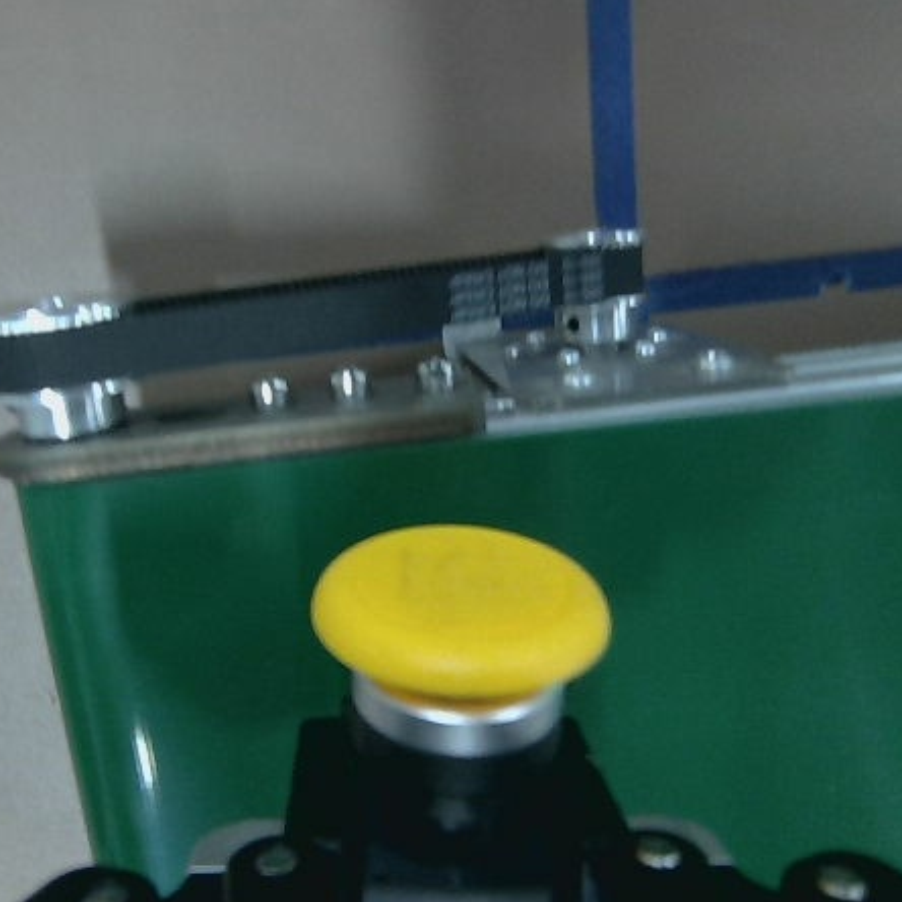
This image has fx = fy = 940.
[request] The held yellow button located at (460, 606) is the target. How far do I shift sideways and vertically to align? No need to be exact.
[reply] right: 0 cm, up: 4 cm
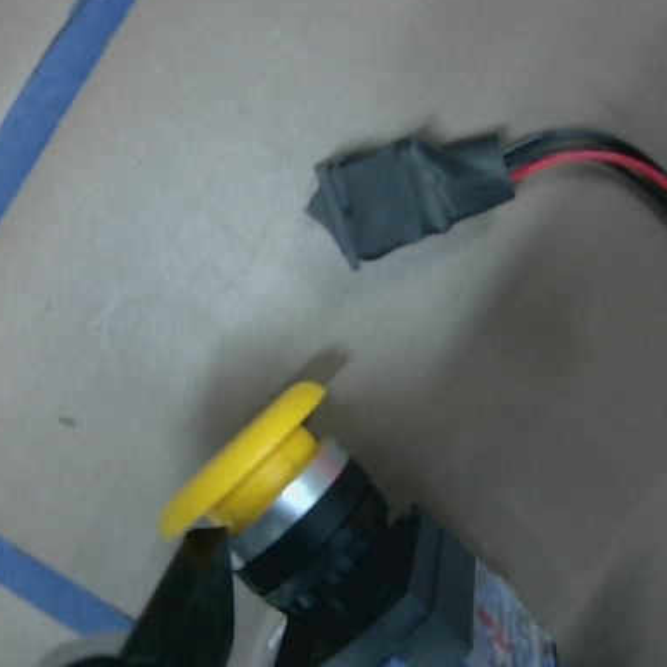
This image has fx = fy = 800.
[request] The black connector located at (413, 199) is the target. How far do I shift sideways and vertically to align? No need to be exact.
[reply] left: 1 cm, up: 7 cm
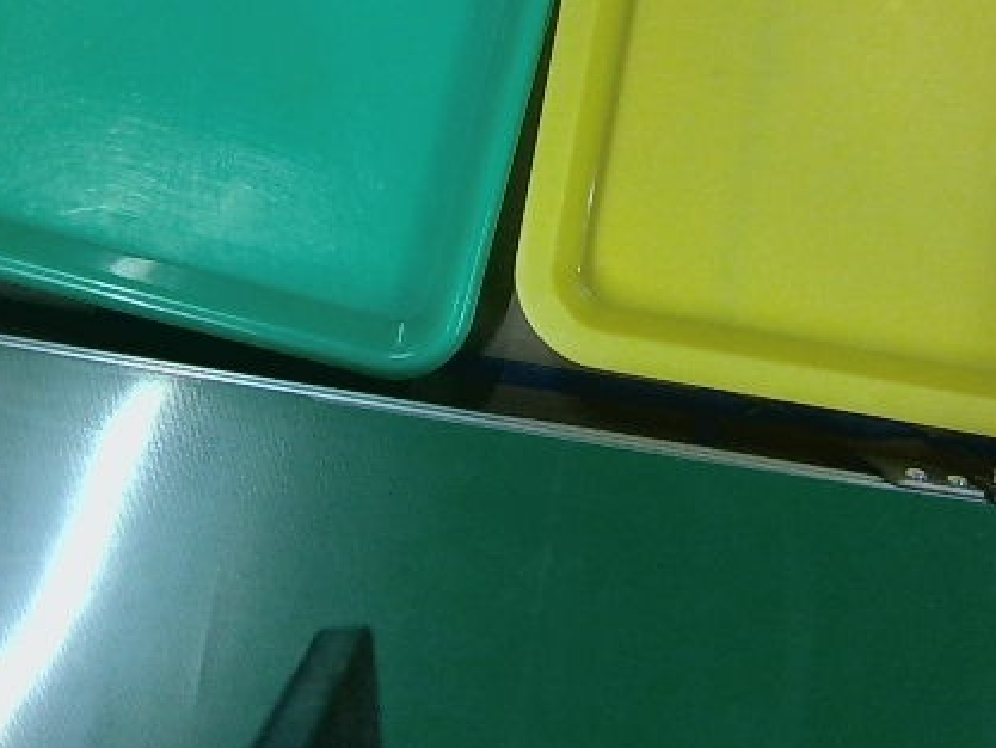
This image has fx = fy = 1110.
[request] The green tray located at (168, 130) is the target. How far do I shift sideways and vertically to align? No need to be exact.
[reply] left: 20 cm, up: 7 cm
